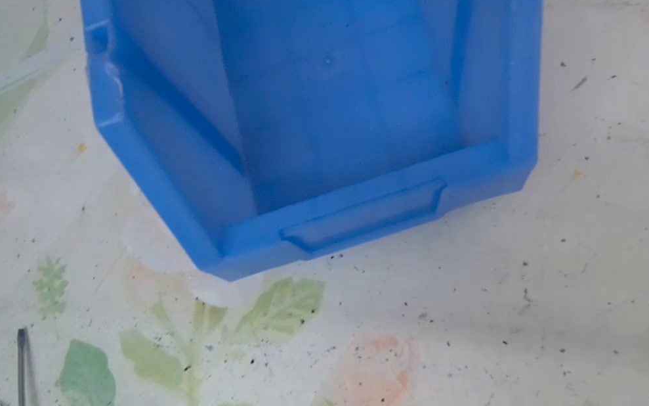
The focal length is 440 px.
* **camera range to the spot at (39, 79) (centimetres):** 32.7
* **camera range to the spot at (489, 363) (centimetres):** 20.5
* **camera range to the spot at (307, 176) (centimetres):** 25.5
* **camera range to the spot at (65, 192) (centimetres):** 29.4
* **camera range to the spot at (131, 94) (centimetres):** 16.5
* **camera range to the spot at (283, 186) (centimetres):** 25.7
